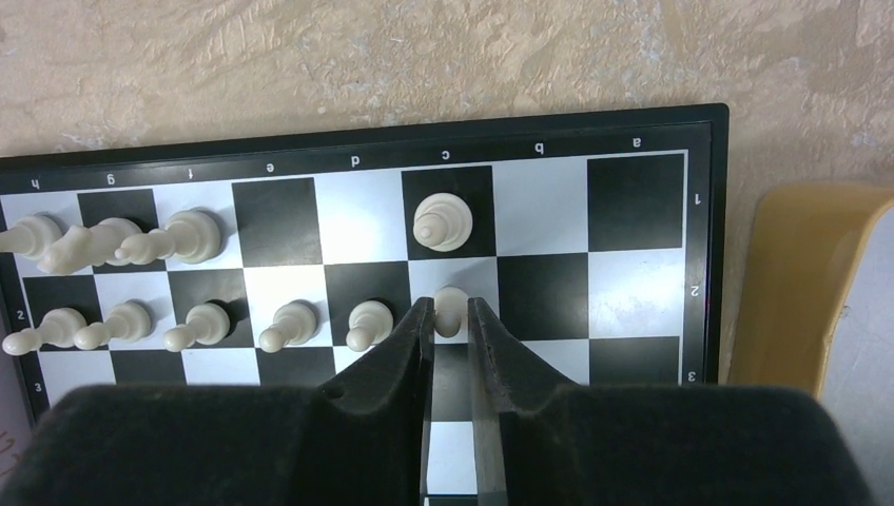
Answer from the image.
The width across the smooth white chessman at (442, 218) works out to 0.019 m.
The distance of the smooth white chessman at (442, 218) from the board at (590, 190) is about 0.051 m.
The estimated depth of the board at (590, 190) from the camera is 0.154 m.
